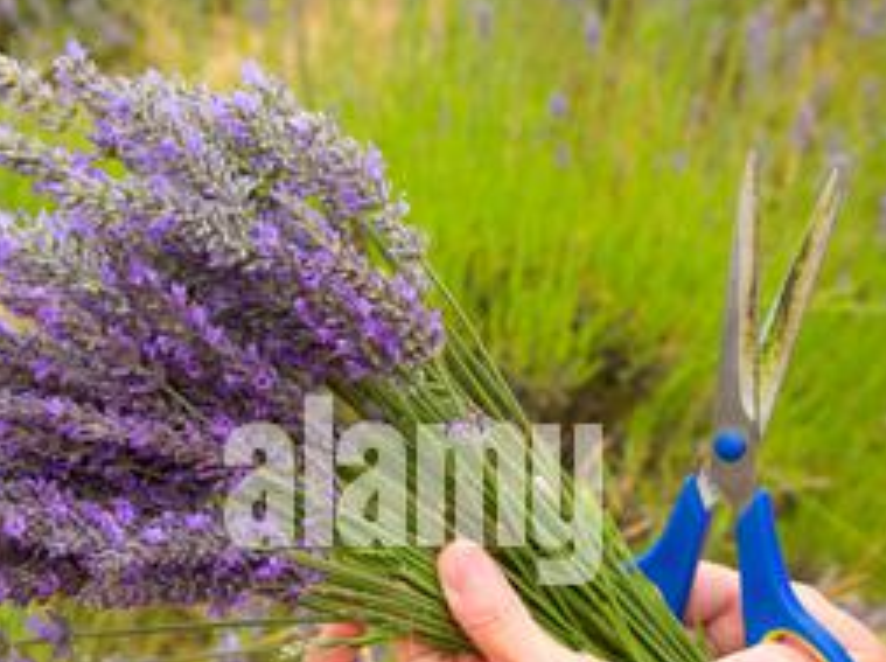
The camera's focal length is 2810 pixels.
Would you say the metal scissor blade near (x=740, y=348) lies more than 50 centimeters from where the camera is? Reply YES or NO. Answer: YES.
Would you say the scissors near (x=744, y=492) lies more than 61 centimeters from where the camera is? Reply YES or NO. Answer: YES.
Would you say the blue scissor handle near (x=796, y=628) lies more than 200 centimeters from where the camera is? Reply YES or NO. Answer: NO.
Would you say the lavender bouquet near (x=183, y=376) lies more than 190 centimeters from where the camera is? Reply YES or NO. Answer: NO.
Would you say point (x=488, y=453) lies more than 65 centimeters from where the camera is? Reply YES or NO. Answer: YES.
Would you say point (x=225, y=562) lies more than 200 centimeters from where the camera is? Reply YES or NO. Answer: NO.
